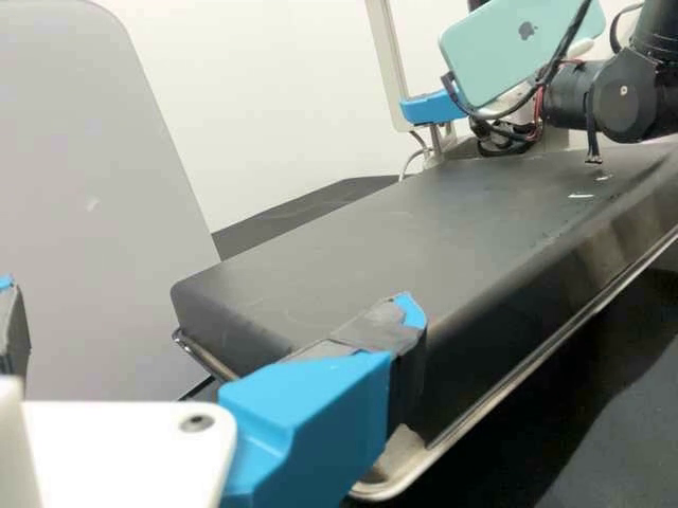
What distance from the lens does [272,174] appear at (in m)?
1.54

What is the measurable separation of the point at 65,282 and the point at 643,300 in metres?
0.49

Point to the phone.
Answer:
(519, 43)

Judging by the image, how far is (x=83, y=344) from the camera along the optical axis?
0.42 m

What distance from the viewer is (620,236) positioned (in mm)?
311

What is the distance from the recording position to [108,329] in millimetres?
431

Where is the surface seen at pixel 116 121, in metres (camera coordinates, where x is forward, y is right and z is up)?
(0.430, -0.198, 0.121)

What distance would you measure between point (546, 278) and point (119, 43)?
16.04 inches

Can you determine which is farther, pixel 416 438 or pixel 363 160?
pixel 363 160

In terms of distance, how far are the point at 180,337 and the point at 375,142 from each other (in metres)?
1.22

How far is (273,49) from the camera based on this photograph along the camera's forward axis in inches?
58.57

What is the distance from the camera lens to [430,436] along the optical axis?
0.680 feet

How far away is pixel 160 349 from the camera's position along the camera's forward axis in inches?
18.28

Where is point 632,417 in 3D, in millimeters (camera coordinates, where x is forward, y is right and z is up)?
(292, 180, -99)

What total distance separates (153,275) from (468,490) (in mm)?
331

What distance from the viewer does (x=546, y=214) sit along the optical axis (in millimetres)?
327

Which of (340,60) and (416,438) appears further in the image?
(340,60)

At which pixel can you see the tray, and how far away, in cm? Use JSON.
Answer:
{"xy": [424, 266], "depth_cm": 29.9}

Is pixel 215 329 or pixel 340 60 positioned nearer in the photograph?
pixel 215 329
